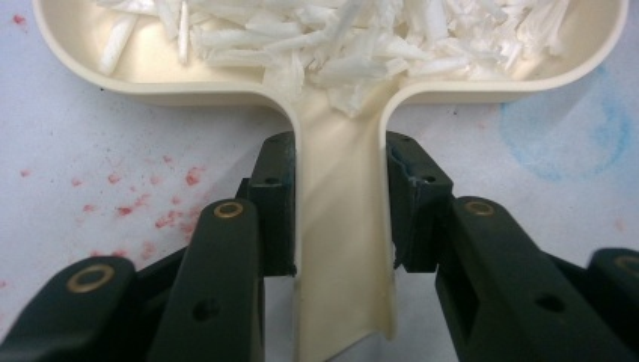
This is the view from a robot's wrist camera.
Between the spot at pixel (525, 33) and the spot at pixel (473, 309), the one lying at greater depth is the spot at pixel (525, 33).
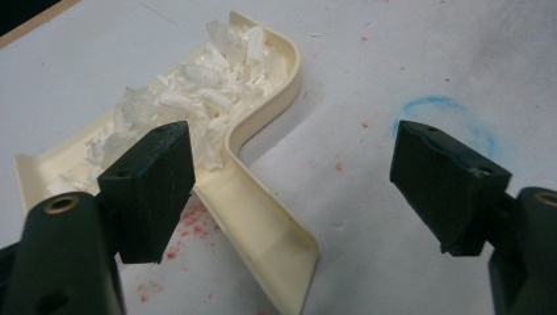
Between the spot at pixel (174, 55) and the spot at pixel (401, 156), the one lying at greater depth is the spot at pixel (174, 55).
